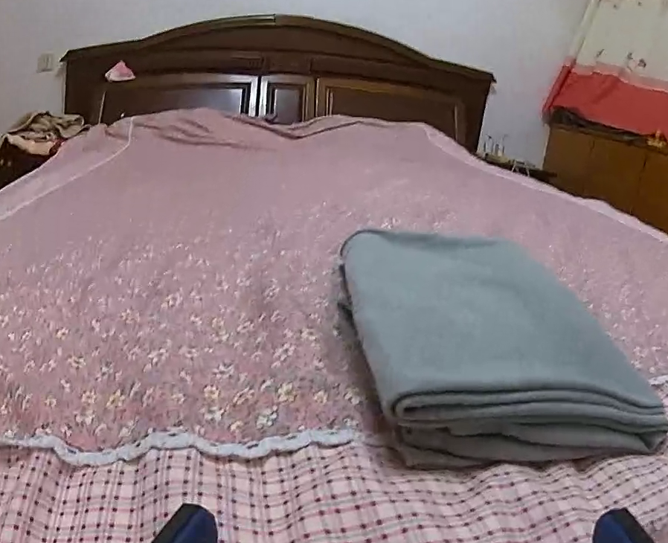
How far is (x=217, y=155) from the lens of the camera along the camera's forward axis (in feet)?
3.285

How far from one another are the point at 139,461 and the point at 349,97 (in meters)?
2.022

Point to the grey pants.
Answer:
(489, 347)

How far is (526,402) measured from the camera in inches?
5.80

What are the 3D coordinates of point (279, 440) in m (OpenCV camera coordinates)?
(-0.021, 0.061, 0.160)

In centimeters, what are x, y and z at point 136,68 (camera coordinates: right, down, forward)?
(-85.5, -91.0, 170.0)

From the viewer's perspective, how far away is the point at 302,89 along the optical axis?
1.914 metres

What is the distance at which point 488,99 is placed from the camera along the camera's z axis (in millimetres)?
2197

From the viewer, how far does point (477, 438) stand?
0.152 meters

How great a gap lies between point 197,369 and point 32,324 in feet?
0.428

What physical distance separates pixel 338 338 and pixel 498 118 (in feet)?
7.738

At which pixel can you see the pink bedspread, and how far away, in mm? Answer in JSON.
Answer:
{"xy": [125, 332], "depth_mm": 230}

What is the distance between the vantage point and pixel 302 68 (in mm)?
1900

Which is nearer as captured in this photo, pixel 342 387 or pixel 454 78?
pixel 342 387

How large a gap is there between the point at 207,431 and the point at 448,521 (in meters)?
0.094

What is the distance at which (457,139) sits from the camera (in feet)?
7.044

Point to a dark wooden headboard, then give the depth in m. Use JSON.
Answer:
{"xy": [274, 65], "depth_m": 1.863}

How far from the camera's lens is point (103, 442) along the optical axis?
151mm

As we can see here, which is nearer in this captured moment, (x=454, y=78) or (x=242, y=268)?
(x=242, y=268)
